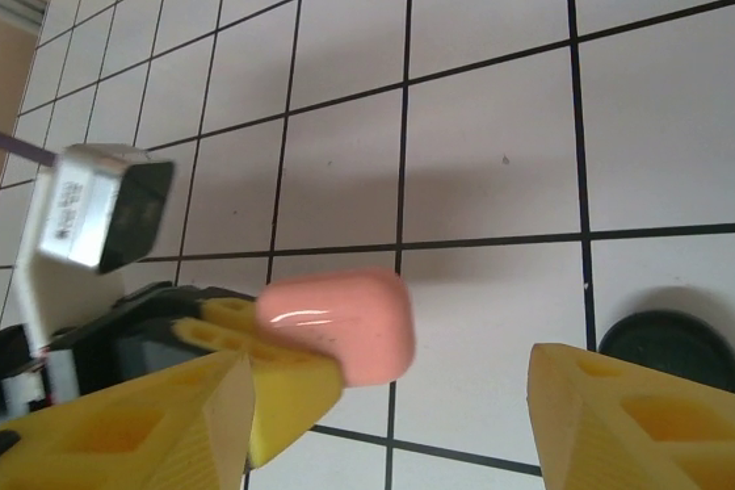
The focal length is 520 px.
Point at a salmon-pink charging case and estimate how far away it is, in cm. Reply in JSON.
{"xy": [348, 315], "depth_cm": 18.3}
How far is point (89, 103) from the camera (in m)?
0.565
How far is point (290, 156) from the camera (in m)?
0.359
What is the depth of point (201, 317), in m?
0.209
